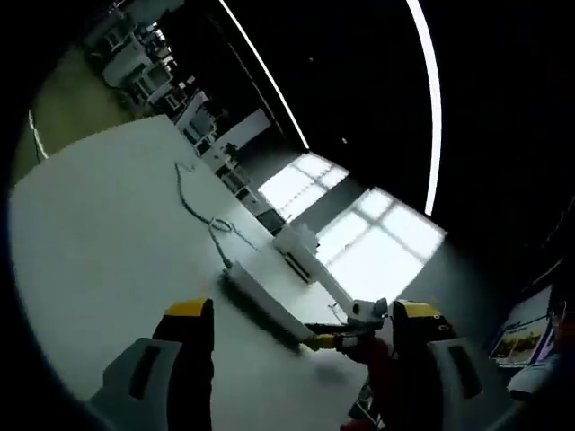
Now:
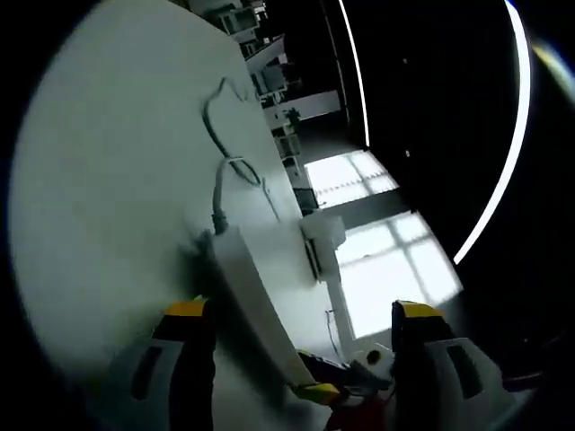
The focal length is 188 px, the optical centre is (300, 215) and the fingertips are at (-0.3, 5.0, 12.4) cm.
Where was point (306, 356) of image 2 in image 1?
[311, 325]
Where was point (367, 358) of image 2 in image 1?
[353, 311]
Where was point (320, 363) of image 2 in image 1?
[322, 326]
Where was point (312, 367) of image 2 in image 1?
[318, 329]
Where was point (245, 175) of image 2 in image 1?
[221, 228]
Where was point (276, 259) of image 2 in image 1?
[270, 279]
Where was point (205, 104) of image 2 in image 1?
[179, 194]
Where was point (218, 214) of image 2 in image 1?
[225, 258]
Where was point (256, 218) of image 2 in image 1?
[241, 253]
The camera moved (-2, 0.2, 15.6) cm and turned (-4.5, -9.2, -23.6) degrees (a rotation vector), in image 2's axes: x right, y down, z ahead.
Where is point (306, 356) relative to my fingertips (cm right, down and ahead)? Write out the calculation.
Same point in image 1: (311, 325)
Lens distortion: too large to triangulate
Estimated depth ≈ 22.6 cm
Right of the camera ≈ 0.9 cm
Down from the camera ≈ 21.2 cm
From the fingertips = (right, down, depth) - fingertips = (0.9, 21.2, 22.6) - (-0.3, 5.0, 12.4) = (1.2, 16.2, 10.2) cm
Would the fingertips close on that exact spot? no
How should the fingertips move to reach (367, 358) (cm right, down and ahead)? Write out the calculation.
Same point in image 1: (353, 311)
Lens distortion: too large to triangulate
Estimated depth ≈ 22.5 cm
Right of the camera ≈ 10.7 cm
Down from the camera ≈ 23.2 cm
From the fingertips = (right, down, depth) - fingertips = (10.7, 23.2, 22.5) - (-0.3, 5.0, 12.4) = (11.0, 18.2, 10.1) cm
Would the fingertips close on that exact spot? no
